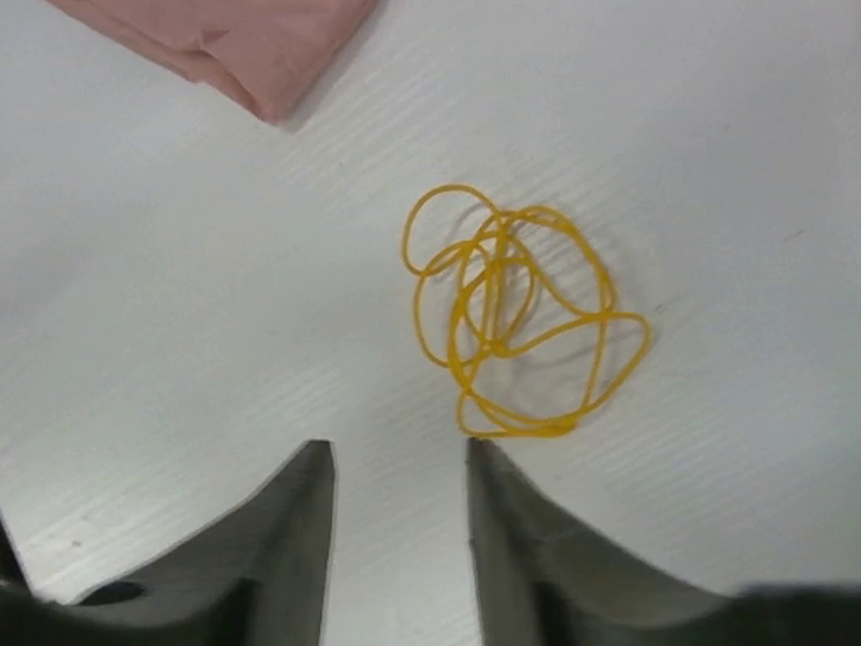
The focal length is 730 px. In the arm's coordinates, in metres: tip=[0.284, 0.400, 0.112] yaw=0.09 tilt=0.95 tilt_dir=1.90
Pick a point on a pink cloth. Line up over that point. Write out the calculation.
Pink cloth: pixel (246, 22)
Going straight down, the gripper lands at: (498, 423)
Error right in the picture ≈ -0.087 m
Error up in the picture ≈ 0.144 m
Picture right, in the arm's axes = (cos(yaw), sin(yaw)) = (cos(0.09), sin(0.09)) = (0.996, 0.090)
Picture up, in the arm's axes = (-sin(yaw), cos(yaw)) = (-0.090, 0.996)
Move = error right × picture right + error up × picture up = -0.087 × (0.996, 0.090) + 0.144 × (-0.090, 0.996) = (-0.100, 0.136) m
Target = tip + move = (0.284, 0.400) + (-0.100, 0.136) = (0.184, 0.536) m
Distance to move = √((-0.100)² + 0.136²) = 0.169 m
Already lined up (within 0.02 m)? 0.169 ≥ 0.02, so no
